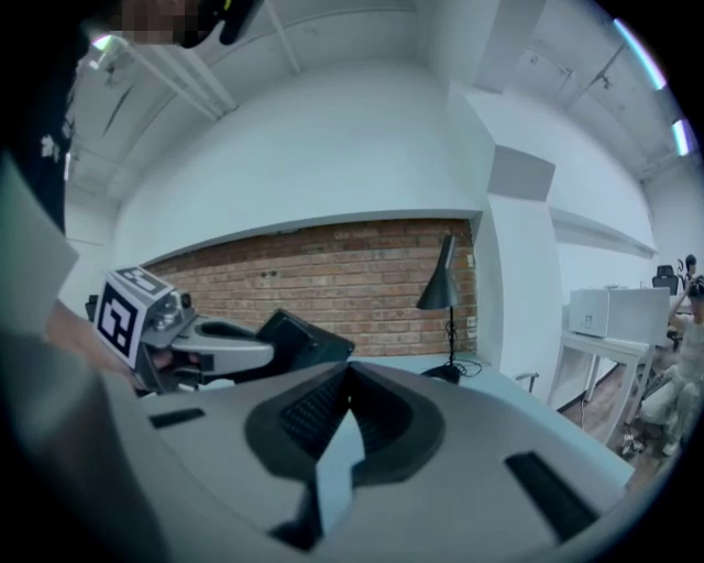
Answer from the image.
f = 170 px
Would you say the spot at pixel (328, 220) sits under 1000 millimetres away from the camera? yes
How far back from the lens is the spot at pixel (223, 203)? 773 millimetres
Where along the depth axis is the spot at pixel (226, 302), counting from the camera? 888 millimetres
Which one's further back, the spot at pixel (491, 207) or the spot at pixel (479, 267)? the spot at pixel (479, 267)
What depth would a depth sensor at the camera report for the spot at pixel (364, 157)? 673 millimetres
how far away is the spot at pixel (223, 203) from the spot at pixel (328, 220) 671 millimetres
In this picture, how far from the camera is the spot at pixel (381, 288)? 774 millimetres
